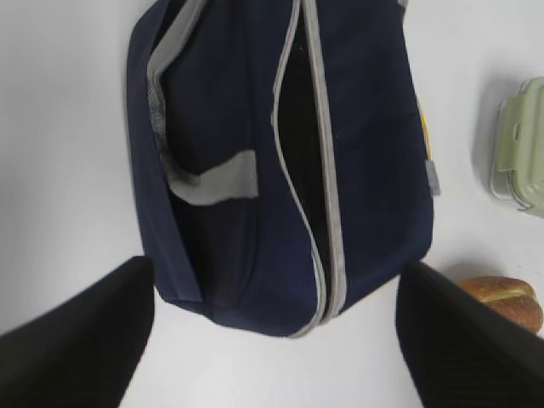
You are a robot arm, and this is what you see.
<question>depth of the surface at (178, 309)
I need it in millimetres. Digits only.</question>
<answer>388</answer>
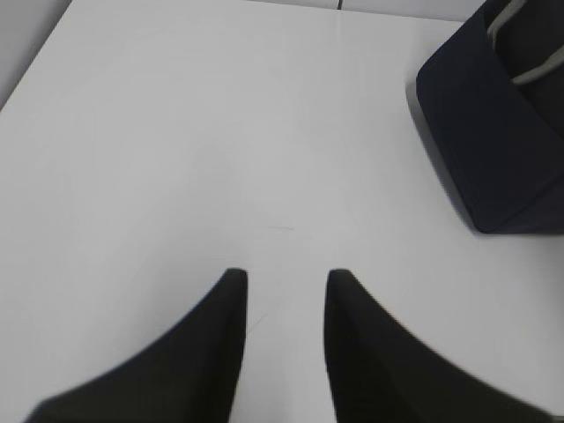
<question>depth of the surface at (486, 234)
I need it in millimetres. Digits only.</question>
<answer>447</answer>
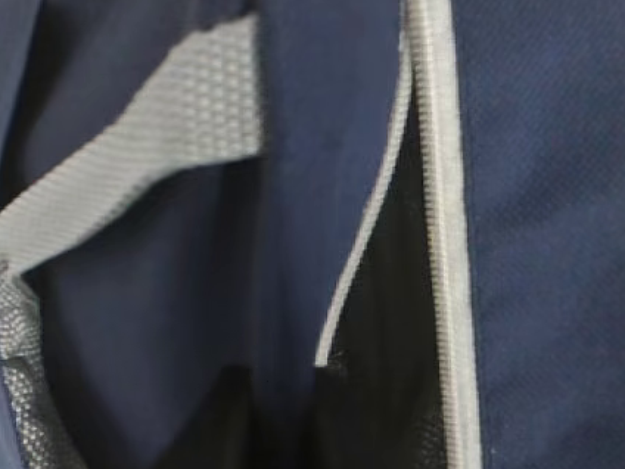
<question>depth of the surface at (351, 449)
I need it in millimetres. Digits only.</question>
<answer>90</answer>
